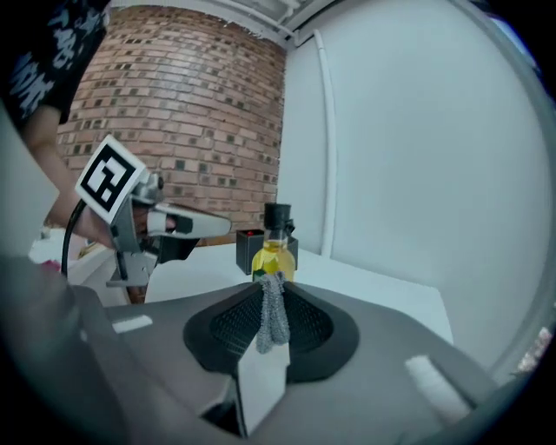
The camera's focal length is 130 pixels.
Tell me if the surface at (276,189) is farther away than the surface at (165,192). Yes
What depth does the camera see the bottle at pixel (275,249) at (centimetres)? 14.9
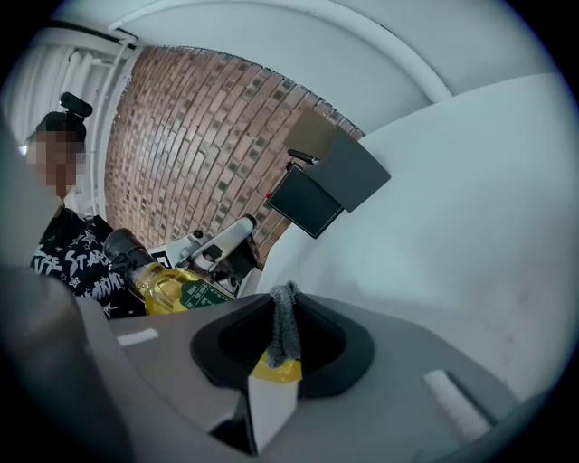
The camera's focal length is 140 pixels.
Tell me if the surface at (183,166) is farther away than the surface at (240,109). Yes
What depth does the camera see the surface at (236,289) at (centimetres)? 21.5
